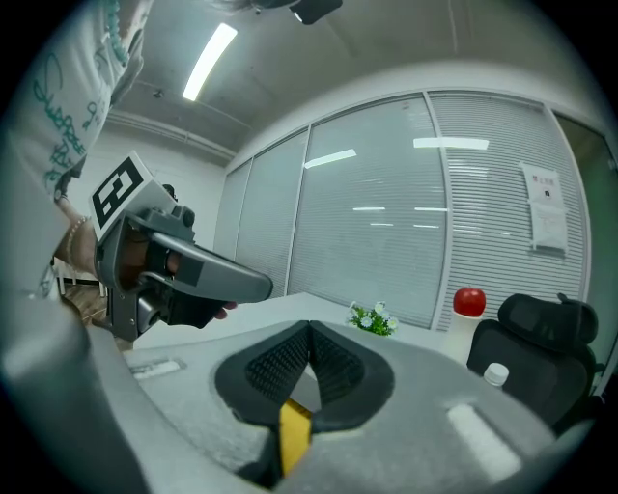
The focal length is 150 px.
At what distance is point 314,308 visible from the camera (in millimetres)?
815

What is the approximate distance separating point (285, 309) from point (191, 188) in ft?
9.996

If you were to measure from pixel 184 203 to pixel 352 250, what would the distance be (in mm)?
3082

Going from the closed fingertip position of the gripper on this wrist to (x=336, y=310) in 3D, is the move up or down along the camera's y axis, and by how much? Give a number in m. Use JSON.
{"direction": "down", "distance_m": 0.310}

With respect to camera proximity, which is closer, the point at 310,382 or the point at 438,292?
the point at 310,382

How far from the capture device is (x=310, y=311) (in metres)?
0.768

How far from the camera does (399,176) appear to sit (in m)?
0.776

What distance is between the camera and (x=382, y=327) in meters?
0.414

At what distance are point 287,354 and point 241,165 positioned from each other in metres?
2.888

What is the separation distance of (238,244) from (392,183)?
1958 millimetres

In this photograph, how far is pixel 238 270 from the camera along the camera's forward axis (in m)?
0.107

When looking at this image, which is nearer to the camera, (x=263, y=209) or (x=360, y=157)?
(x=360, y=157)

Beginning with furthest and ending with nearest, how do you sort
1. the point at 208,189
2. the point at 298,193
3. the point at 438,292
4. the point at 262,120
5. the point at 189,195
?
1. the point at 208,189
2. the point at 189,195
3. the point at 262,120
4. the point at 298,193
5. the point at 438,292

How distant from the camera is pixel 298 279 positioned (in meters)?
1.207

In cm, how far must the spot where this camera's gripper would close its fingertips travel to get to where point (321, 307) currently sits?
80.1

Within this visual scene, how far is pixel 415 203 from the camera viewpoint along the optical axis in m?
0.716

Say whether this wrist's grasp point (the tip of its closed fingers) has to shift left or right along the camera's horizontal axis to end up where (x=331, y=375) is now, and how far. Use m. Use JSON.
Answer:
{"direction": "right", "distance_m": 0.020}

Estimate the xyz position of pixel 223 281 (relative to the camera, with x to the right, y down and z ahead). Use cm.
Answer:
(-6.5, 2.4, 9.9)

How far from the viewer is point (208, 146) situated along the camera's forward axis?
6.653ft

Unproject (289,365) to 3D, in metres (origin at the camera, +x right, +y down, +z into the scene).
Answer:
(-0.013, 0.069, 0.074)

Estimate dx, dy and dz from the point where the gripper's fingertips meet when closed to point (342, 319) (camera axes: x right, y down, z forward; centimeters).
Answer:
(17.0, 30.9, 59.0)

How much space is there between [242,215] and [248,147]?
4.355 feet

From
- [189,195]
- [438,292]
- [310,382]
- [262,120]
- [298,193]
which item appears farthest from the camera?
[189,195]

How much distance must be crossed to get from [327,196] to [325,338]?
113.0cm

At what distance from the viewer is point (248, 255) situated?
1.744 meters

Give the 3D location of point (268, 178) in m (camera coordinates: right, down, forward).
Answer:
(-0.506, -0.872, 1.646)

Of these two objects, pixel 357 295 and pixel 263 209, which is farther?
pixel 263 209
